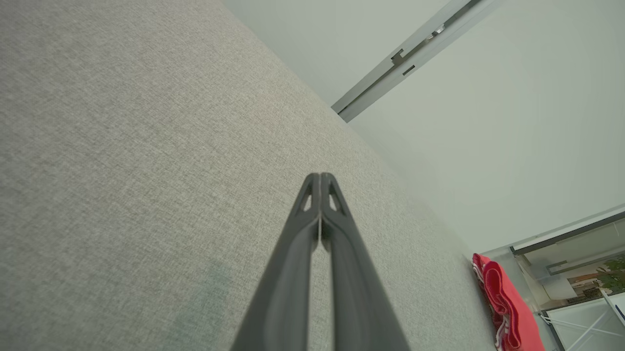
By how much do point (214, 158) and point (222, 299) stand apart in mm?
99

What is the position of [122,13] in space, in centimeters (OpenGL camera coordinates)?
(-16.3, 13.3, -19.4)

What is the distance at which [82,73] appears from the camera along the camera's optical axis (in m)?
0.147

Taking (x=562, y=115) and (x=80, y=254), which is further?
(x=562, y=115)

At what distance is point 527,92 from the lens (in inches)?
24.85

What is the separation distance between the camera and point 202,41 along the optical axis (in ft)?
0.820

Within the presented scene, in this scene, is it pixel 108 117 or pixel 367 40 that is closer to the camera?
pixel 108 117

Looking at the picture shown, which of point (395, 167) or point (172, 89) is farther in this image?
point (395, 167)

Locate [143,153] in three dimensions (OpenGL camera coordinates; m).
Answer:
(-0.109, 0.010, -0.150)

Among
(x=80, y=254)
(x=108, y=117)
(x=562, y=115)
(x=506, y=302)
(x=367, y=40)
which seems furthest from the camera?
(x=562, y=115)

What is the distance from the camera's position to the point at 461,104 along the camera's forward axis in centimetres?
67.5

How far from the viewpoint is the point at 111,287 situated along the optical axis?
112 millimetres

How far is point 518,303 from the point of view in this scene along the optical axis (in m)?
0.399

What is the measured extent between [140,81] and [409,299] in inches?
13.14

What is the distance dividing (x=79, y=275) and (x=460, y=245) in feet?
2.004

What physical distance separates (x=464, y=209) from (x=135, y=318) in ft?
3.555

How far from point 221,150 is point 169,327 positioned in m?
0.121

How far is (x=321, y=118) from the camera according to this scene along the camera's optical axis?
0.349m

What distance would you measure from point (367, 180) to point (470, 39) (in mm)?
512

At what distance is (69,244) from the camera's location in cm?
10.8

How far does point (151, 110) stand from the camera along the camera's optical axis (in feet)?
0.549

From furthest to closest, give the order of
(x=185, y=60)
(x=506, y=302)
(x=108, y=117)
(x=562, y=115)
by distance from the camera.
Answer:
(x=562, y=115), (x=506, y=302), (x=185, y=60), (x=108, y=117)

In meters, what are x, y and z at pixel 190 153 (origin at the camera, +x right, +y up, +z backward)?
(-0.089, 0.011, -0.172)
